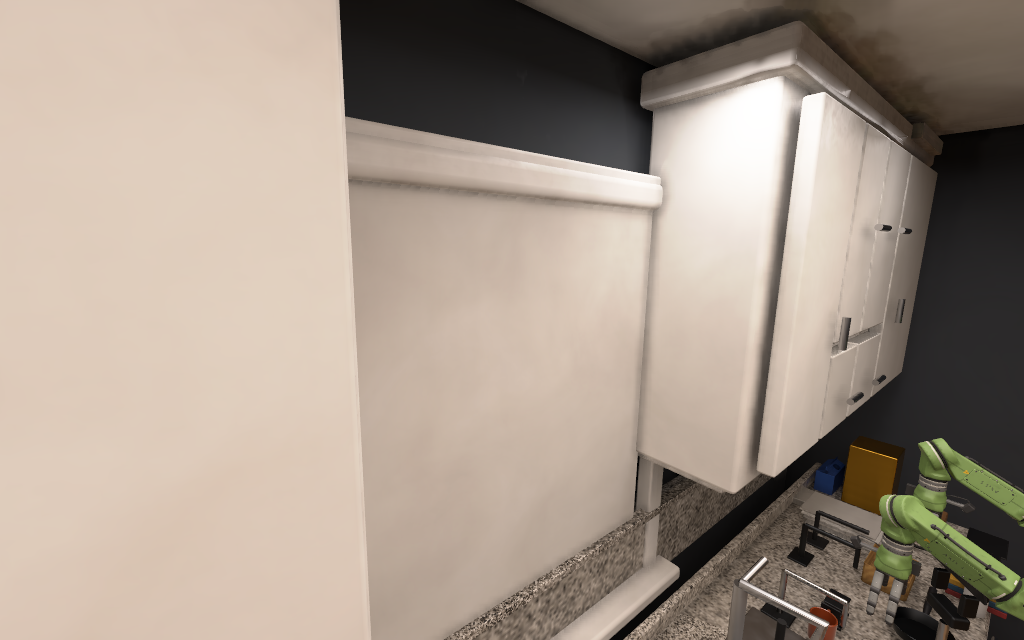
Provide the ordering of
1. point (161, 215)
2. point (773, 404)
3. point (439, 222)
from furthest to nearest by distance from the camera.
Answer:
point (773, 404) > point (439, 222) > point (161, 215)

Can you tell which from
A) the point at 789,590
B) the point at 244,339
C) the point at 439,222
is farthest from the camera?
the point at 789,590

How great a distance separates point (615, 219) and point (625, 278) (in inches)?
7.17

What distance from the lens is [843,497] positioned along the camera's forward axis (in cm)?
213.2

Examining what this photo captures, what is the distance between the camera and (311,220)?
1.152 ft

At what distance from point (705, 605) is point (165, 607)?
1703mm

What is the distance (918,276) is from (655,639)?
2136 millimetres

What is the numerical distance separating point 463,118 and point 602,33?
0.519m

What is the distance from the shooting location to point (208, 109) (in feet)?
0.982

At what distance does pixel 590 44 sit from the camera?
1185 millimetres

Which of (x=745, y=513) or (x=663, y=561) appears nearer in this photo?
(x=663, y=561)

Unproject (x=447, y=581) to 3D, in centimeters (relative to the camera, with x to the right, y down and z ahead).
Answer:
(-15.4, 62.6, 102.6)

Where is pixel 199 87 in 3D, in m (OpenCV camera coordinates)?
(-0.215, -0.160, 0.294)

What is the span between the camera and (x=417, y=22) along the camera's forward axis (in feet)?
2.873

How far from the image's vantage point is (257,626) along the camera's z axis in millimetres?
371

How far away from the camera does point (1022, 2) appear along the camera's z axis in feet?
3.253

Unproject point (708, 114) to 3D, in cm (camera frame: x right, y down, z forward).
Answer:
(53.7, -56.1, 117.0)

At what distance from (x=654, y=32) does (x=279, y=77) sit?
116.7cm

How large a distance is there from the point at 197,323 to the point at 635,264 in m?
1.184

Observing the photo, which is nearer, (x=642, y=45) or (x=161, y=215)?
(x=161, y=215)

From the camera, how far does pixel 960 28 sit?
1.112 m

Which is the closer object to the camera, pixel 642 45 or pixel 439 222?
pixel 439 222

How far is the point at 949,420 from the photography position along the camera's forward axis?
7.308ft
